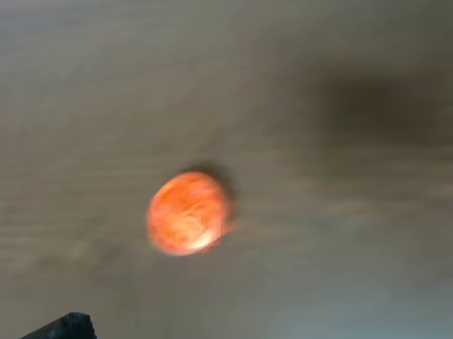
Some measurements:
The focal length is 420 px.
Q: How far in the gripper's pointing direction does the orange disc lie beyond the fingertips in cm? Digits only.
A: 17.0
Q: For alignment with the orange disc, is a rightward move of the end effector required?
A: no
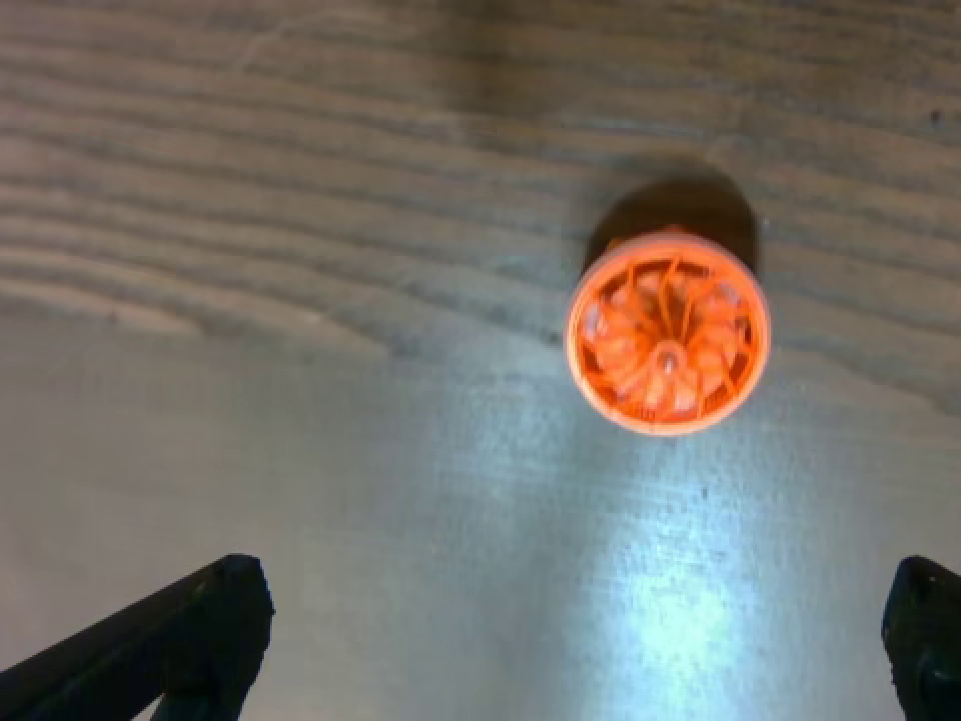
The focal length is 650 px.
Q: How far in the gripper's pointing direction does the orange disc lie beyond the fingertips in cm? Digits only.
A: 7.8
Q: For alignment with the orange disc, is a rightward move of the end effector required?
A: yes
